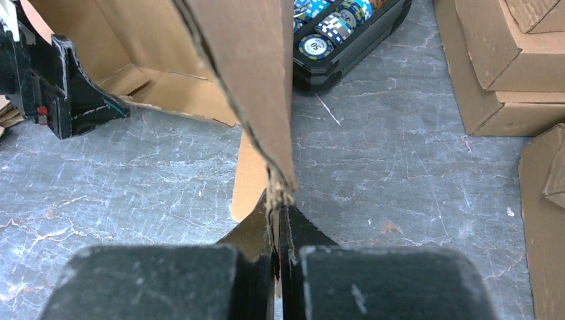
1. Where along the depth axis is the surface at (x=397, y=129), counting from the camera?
0.35 metres.
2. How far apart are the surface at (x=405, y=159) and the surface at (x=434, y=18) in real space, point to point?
0.24 metres.
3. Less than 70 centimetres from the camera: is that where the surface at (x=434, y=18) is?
Yes.
